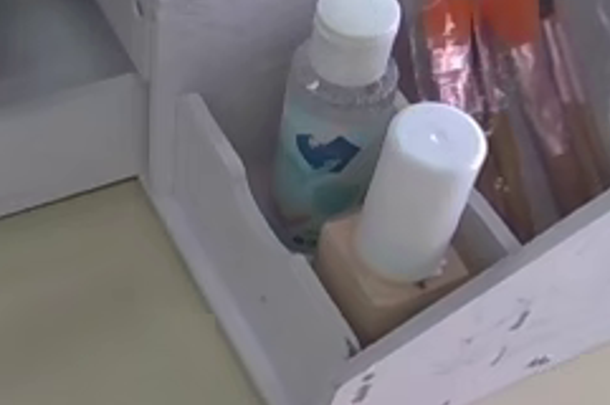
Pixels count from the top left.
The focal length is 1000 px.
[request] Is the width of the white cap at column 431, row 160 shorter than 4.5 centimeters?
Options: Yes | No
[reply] Yes
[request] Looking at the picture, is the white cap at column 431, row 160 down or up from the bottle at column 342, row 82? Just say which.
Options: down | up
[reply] down
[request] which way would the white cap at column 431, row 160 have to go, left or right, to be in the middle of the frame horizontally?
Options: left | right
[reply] left
